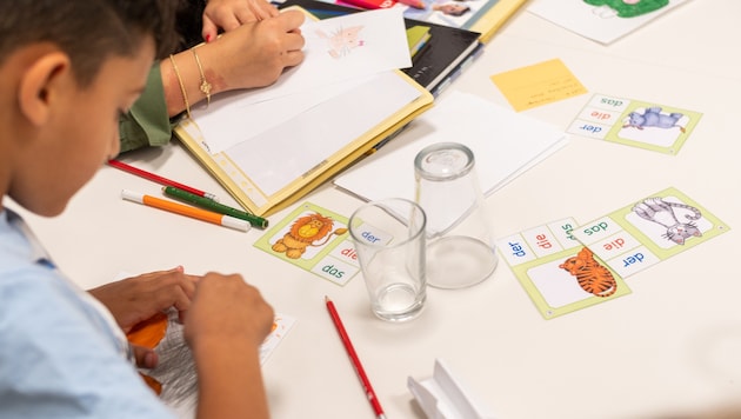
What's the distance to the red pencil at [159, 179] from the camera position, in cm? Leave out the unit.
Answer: 114.2
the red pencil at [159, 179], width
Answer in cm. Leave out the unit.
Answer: 0.7
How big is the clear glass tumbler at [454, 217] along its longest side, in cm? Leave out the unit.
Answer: 12.4
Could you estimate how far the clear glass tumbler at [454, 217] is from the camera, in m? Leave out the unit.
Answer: 1.019
